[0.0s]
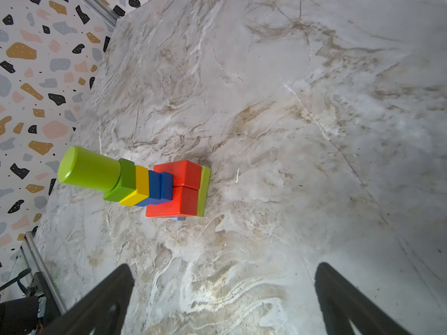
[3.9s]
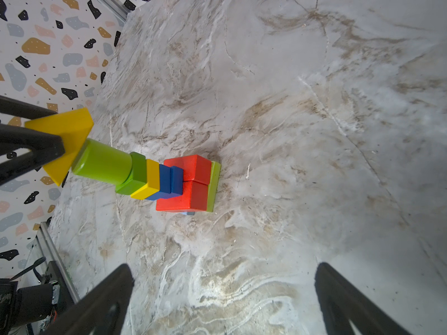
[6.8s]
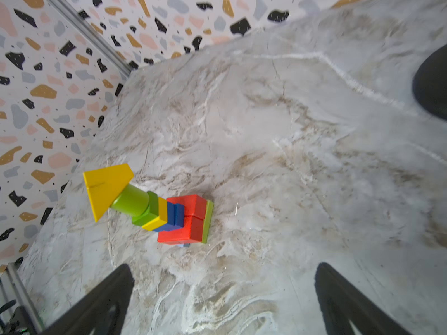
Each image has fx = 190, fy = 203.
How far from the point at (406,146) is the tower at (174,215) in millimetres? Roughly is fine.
293mm

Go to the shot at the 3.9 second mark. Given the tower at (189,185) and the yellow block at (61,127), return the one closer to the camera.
the yellow block

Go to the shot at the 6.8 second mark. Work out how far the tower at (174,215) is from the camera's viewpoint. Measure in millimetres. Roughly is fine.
257mm

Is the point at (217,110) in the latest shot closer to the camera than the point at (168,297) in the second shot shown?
no

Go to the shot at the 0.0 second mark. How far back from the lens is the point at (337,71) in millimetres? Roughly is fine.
196mm

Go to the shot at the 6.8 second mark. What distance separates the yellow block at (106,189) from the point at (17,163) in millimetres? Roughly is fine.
643mm

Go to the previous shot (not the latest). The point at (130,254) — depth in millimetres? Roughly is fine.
316mm

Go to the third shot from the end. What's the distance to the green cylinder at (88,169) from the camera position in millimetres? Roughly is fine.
153mm

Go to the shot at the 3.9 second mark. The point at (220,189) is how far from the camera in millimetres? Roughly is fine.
243mm

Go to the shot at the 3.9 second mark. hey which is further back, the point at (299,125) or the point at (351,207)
the point at (299,125)

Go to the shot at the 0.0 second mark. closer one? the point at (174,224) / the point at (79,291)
the point at (174,224)

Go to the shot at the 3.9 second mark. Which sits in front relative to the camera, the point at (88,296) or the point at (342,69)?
the point at (88,296)

